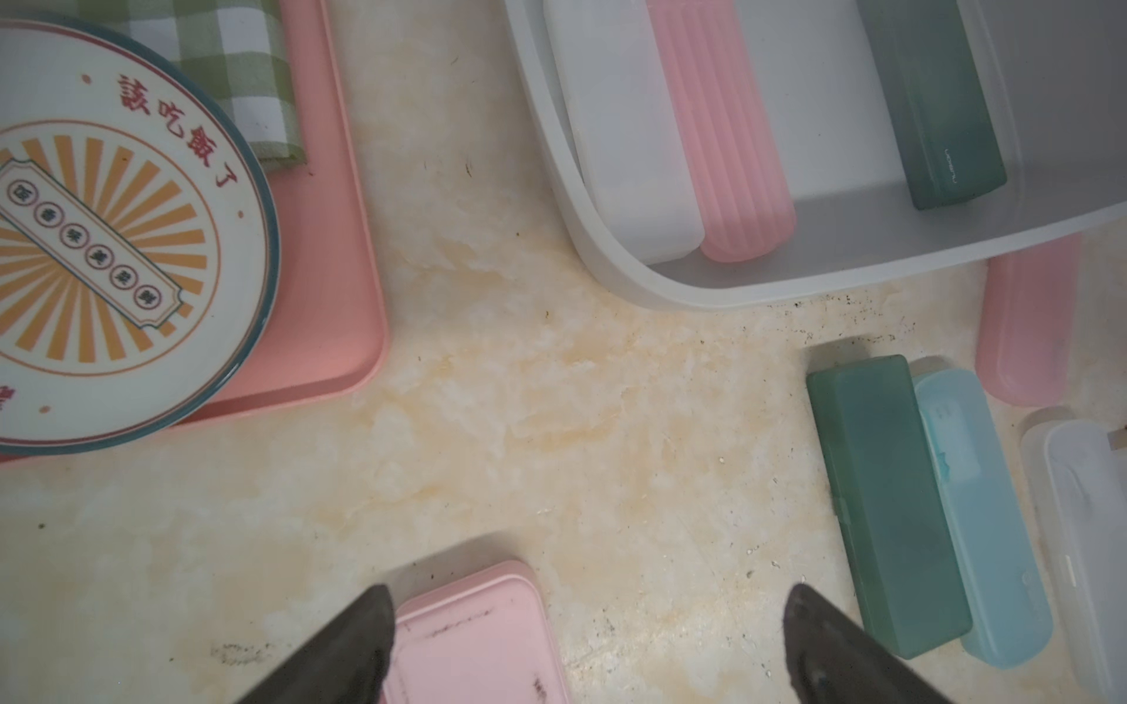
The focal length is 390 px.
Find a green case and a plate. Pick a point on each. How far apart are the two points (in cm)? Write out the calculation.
Green case: at (863, 397), depth ≈ 28.5 cm
Plate: at (138, 221), depth ≈ 21.4 cm
Gap across the image ≈ 45.6 cm
Depth gap = 28.5 - 21.4 = 7.1 cm
Total distance = √(gap across the image² + depth gap²) = √(45.6² + 7.1²) = 46.1 cm
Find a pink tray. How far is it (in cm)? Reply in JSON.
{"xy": [319, 353], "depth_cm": 23.9}
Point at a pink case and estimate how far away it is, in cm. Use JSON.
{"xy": [737, 174], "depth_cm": 28.2}
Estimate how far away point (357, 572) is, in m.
0.232
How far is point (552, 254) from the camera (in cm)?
27.5
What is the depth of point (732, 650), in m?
0.272
